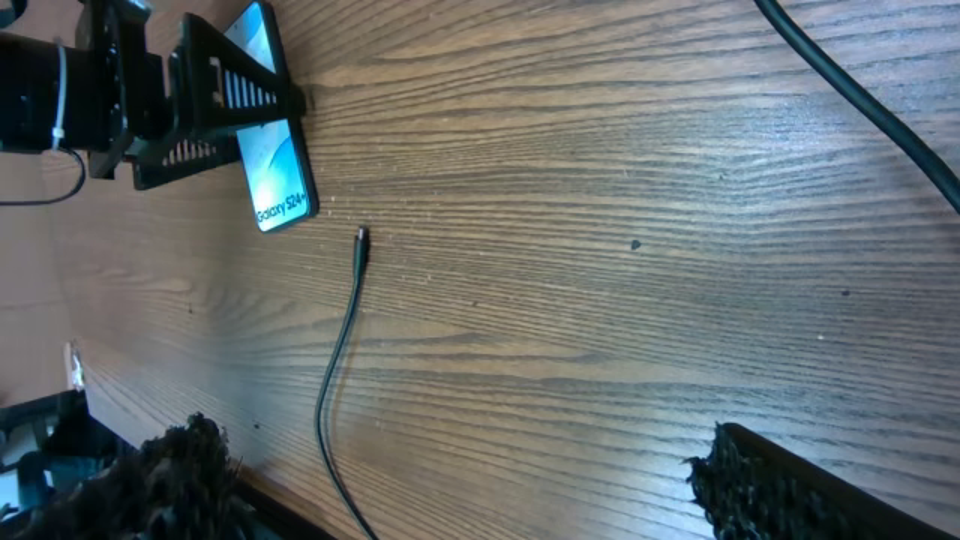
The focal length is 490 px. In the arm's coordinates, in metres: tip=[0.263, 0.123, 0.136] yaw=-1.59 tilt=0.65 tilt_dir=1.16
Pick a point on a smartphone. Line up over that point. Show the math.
Smartphone: pixel (272, 141)
Where the gripper would land: (670, 294)
Gap right in the picture: about -0.285 m
Gap up in the picture: about 0.075 m
Picture right, in the arm's axes = (cos(yaw), sin(yaw)) = (cos(-1.59), sin(-1.59)) = (-0.019, -1.000)
Picture up, in the arm's axes = (-sin(yaw), cos(yaw)) = (1.000, -0.019)
Move = gap right * picture right + gap up * picture up = -0.285 * (-0.019, -1.000) + 0.075 * (1.000, -0.019) = (0.080, 0.284) m
New position = tip + move = (0.263, 0.123) + (0.080, 0.284) = (0.343, 0.407) m
Length of the move = sqrt(0.080^2 + 0.284^2) = 0.295 m
Already lined up (within 0.02 m)? 0.295 >= 0.02, so no
